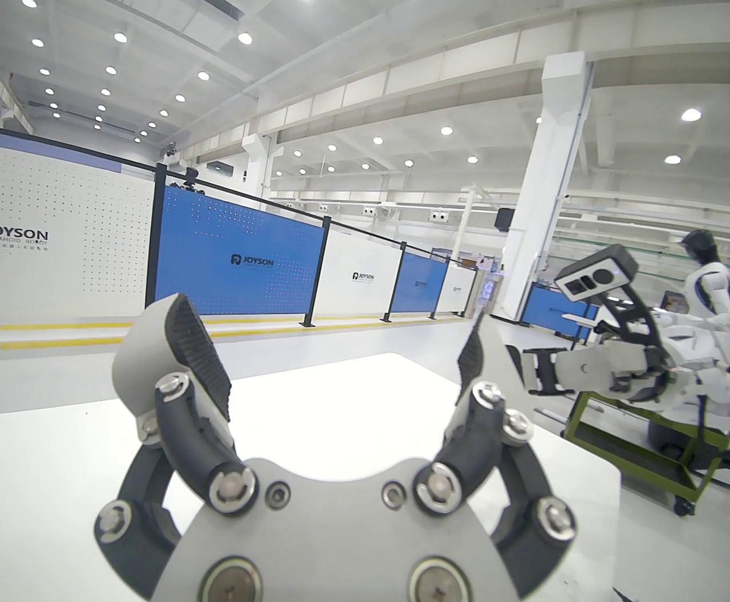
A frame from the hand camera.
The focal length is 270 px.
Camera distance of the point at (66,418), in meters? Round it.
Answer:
From where the picture was taken, the point at (66,418) is about 0.34 meters away.
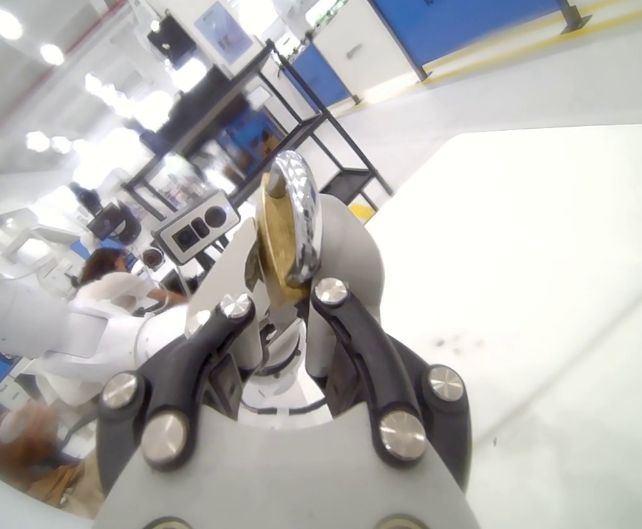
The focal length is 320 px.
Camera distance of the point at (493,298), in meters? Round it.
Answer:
From where the picture was taken, the point at (493,298) is about 0.41 meters away.
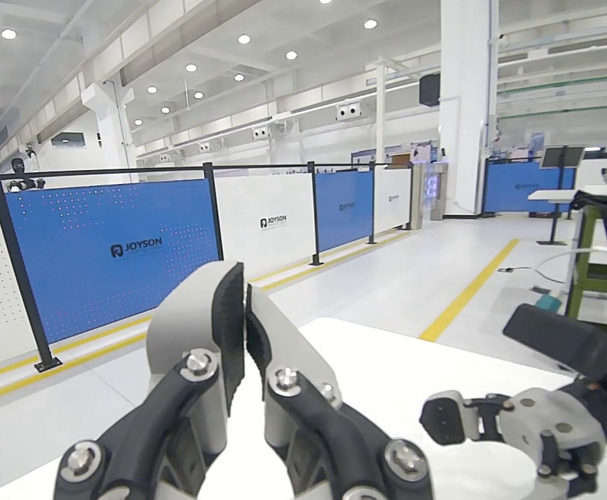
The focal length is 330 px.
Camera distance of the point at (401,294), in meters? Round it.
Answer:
From where the picture was taken, the point at (401,294) is about 2.90 meters away.
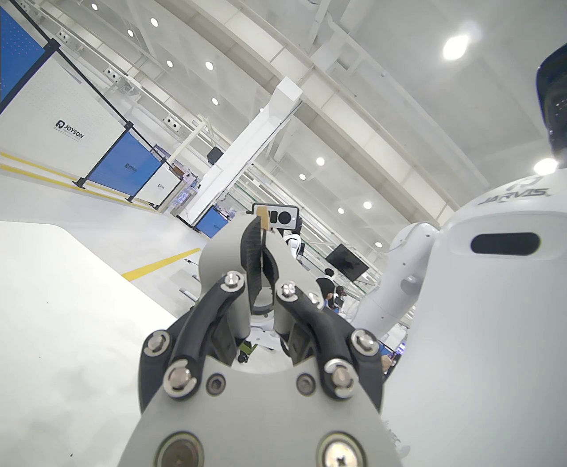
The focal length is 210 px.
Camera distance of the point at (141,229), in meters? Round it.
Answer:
From where the picture was taken, the point at (141,229) is about 3.21 meters away.
